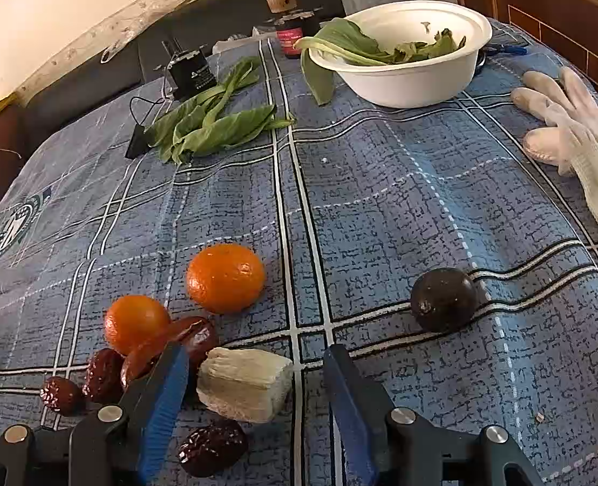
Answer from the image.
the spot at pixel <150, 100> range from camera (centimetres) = 44
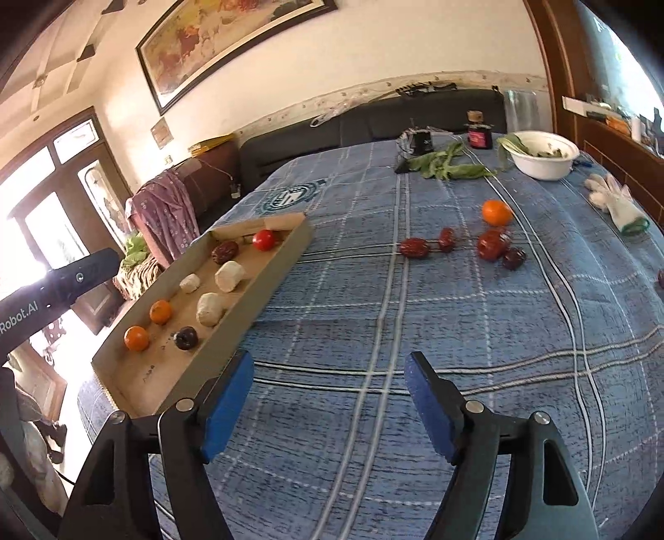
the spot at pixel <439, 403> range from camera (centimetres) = 7
